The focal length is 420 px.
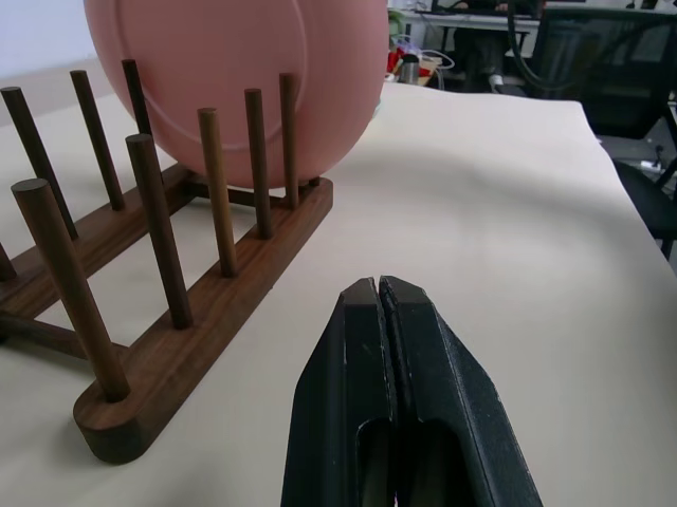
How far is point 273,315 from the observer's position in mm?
208

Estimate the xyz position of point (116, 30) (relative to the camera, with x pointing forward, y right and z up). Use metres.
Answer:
(0.242, -0.130, 0.132)

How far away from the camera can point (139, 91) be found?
0.826 ft

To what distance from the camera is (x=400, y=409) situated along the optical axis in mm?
62

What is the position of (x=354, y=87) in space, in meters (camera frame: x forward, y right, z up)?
(0.226, 0.009, 0.091)

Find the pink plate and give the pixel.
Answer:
[244, 86]

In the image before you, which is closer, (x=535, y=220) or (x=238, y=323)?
(x=238, y=323)

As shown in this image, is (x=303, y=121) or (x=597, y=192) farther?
(x=597, y=192)

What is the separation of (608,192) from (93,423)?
1.245ft

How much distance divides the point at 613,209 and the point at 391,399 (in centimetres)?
32.8

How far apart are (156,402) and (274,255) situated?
0.097 m

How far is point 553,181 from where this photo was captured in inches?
13.90

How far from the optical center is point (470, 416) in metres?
0.061

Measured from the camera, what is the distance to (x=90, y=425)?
13.5cm

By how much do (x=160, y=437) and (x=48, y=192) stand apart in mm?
97

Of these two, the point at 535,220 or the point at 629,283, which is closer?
the point at 629,283

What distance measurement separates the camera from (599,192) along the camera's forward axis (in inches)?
13.35

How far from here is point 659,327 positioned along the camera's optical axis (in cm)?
20.9
